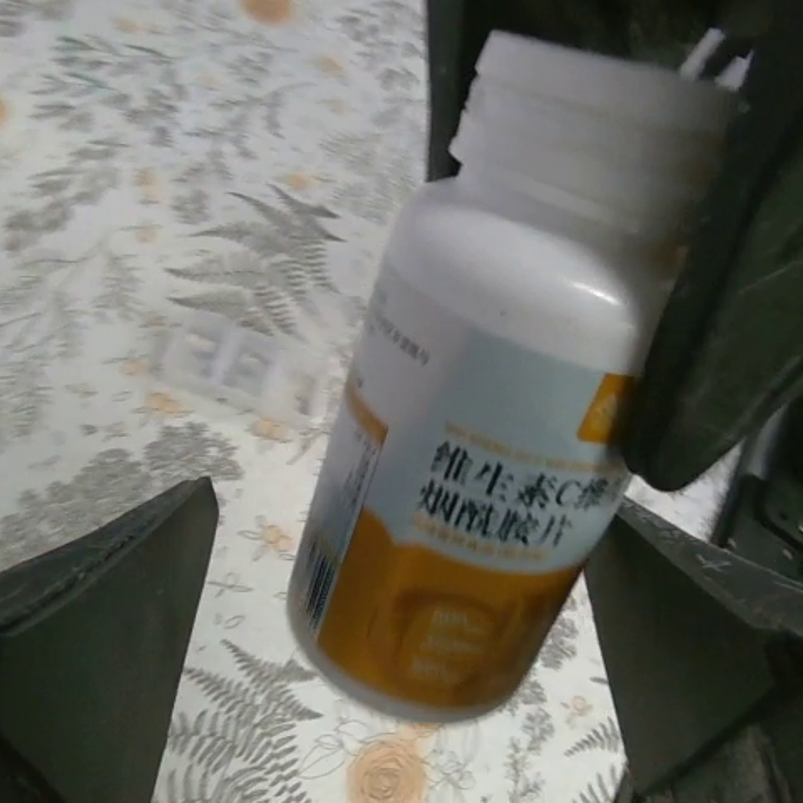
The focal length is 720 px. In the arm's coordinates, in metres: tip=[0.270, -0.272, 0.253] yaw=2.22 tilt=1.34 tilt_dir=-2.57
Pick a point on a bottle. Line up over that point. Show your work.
Bottle: pixel (470, 484)
Spot straight below the gripper: (392, 499)
Error right in the image: about -0.004 m
Error up in the image: about -0.015 m, after correcting for the viewing angle (in raw pixels, the point is above the landing spot)
Image right, in the arm's axes = (cos(yaw), sin(yaw)) = (cos(2.22), sin(2.22)) = (-0.605, 0.797)
Image up, in the arm's axes = (-sin(yaw), cos(yaw)) = (-0.797, -0.605)
Move = error right * image right + error up * image up = -0.004 * (-0.605, 0.797) + (-0.015) * (-0.797, -0.605) = (0.014, 0.006) m
New position = tip + move = (0.270, -0.272) + (0.014, 0.006) = (0.284, -0.266) m
Length of the move = sqrt(0.014^2 + 0.006^2) = 0.015 m
Already lined up (within 0.02 m)? 0.015 < 0.02, so yes
